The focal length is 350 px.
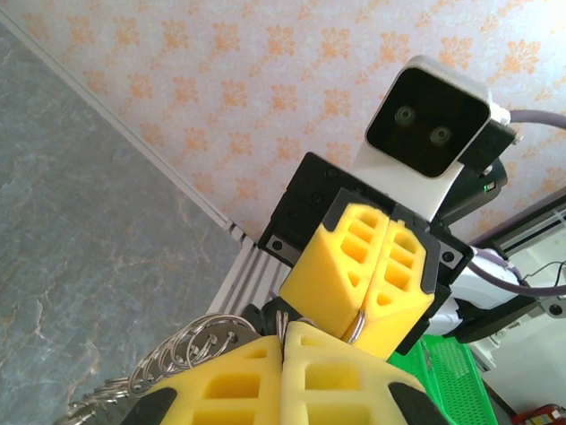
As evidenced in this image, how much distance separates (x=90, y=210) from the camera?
18.17 inches

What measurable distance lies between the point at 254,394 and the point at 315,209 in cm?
12.8

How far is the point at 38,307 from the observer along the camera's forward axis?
348 mm

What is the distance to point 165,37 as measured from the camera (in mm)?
624

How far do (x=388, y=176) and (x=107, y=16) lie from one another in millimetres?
668

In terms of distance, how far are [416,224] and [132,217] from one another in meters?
0.443

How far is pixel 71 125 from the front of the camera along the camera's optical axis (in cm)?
52.8

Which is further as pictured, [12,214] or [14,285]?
[12,214]

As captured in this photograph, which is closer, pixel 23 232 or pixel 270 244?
pixel 270 244

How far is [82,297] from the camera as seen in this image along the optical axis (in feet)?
1.267

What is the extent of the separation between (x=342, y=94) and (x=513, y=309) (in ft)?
1.351

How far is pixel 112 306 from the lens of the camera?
0.405 m

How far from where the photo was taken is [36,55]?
1.865ft

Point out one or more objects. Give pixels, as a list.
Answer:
- keyring [359, 325]

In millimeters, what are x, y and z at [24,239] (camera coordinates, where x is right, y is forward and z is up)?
(-283, 378, -30)

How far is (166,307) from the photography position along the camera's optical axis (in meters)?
0.457

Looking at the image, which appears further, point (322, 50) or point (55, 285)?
point (322, 50)

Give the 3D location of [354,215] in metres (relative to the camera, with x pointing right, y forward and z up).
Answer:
(0.030, 0.148, -0.001)
